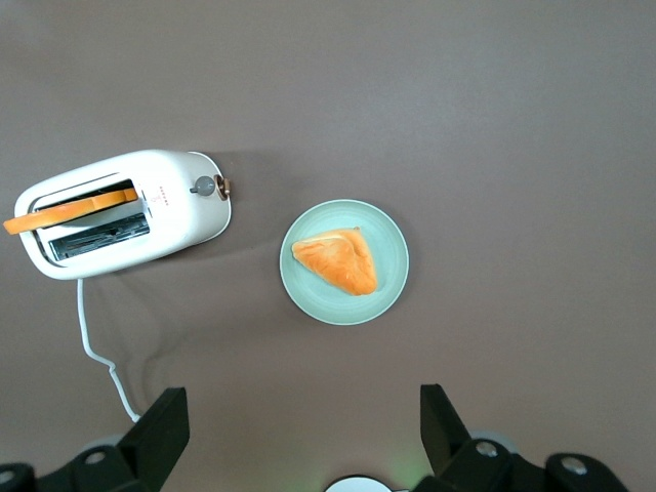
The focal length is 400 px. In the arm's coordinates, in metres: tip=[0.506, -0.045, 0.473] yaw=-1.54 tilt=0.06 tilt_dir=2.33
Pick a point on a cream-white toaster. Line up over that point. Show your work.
Cream-white toaster: at (180, 211)
Going straight down, the gripper lands at: (341, 230)
Error right in the image ~ -0.186 m
Error up in the image ~ 0.045 m
Image right, in the arm's axes = (cos(yaw), sin(yaw)) = (cos(-1.54), sin(-1.54)) = (0.031, -1.000)
Image up, in the arm's axes = (-sin(yaw), cos(yaw)) = (1.000, 0.031)
Move = error right * image right + error up * image up = -0.186 * (0.031, -1.000) + 0.045 * (1.000, 0.031) = (0.039, 0.187) m
Target = tip + move = (0.506, -0.045) + (0.039, 0.187) = (0.545, 0.142) m
Length of the move = sqrt(0.039**2 + 0.187**2) = 0.191 m
Lined up before moving (within 0.02 m)? 0.191 >= 0.02, so no
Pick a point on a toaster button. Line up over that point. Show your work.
Toaster button: at (204, 186)
Going straight down, the gripper lands at: (341, 230)
Error right in the image ~ -0.163 m
Error up in the image ~ 0.074 m
Image right, in the arm's axes = (cos(yaw), sin(yaw)) = (cos(-1.54), sin(-1.54)) = (0.031, -1.000)
Image up, in the arm's axes = (-sin(yaw), cos(yaw)) = (1.000, 0.031)
Move = error right * image right + error up * image up = -0.163 * (0.031, -1.000) + 0.074 * (1.000, 0.031) = (0.069, 0.165) m
Target = tip + move = (0.506, -0.045) + (0.069, 0.165) = (0.575, 0.120) m
Length of the move = sqrt(0.069**2 + 0.165**2) = 0.179 m
Lined up before moving (within 0.02 m)? 0.179 >= 0.02, so no
